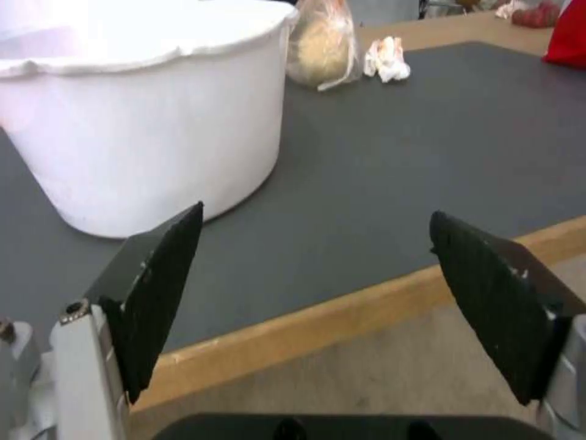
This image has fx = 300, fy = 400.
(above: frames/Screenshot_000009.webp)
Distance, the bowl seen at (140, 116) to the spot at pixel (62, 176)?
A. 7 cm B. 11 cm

A.

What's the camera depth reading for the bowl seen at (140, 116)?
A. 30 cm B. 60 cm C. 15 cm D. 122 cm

C.

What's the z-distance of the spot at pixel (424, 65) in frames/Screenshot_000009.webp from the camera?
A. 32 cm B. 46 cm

B.

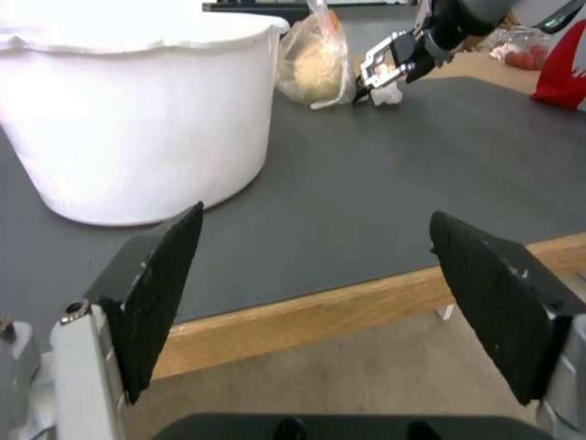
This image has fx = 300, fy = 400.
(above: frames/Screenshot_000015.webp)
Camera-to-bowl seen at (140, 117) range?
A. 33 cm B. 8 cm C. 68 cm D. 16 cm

D.

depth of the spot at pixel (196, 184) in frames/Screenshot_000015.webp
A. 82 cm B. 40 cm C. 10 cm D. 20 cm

D.

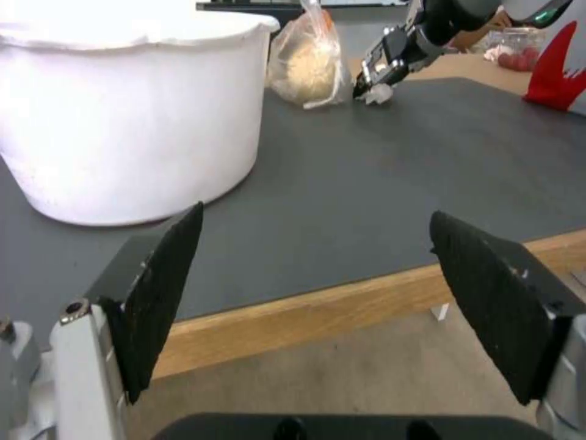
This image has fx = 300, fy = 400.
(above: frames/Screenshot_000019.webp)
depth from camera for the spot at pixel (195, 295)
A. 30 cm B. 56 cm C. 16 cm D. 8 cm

C.

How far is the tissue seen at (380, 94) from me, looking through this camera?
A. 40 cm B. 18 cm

A.

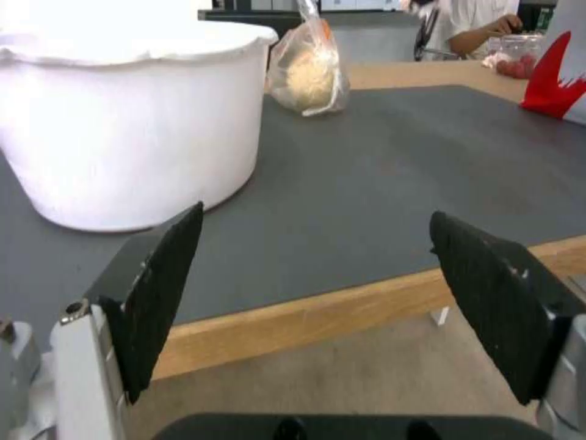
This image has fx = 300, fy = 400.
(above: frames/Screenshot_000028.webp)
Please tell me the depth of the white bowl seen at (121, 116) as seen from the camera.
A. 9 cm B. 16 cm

B.

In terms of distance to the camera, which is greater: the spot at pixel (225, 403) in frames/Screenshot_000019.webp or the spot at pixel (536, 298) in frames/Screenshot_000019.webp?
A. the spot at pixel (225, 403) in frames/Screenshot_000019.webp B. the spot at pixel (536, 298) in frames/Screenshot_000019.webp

A.

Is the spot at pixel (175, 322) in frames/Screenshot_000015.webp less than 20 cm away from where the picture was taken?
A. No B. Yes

B.

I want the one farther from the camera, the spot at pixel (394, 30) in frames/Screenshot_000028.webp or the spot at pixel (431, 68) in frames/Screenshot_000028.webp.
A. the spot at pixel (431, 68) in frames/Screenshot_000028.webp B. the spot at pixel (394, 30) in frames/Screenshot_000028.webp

B.

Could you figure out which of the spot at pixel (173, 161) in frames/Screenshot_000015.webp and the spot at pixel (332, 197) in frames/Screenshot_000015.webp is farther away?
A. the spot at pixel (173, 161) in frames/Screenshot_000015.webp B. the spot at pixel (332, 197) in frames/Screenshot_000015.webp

B.

